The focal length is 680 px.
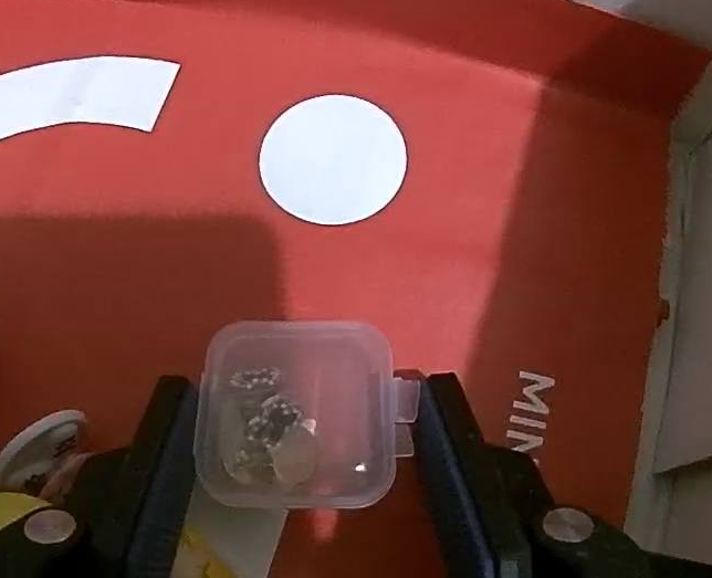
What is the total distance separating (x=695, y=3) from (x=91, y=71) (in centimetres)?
14.1

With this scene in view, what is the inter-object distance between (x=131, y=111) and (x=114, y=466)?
0.09 m

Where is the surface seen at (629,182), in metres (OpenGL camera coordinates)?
(0.065, 0.024, -0.150)

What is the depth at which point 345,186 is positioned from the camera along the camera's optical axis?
0.472 ft

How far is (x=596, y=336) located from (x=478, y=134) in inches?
2.05

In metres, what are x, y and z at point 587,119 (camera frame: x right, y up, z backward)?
(0.057, 0.040, -0.154)

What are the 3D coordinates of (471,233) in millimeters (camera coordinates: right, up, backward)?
(25, 12, -143)

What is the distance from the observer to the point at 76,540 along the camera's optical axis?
7.0 centimetres

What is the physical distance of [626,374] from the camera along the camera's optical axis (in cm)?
13.7

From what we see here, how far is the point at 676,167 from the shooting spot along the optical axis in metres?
0.15

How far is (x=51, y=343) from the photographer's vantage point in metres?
0.13

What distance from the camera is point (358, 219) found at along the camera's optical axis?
0.466 ft

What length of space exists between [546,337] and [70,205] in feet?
0.35

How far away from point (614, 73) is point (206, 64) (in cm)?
9.7

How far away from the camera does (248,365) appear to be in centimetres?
11.8

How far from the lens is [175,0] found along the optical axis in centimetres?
15.3

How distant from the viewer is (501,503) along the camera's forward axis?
0.08 meters

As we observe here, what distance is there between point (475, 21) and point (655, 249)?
0.07 metres
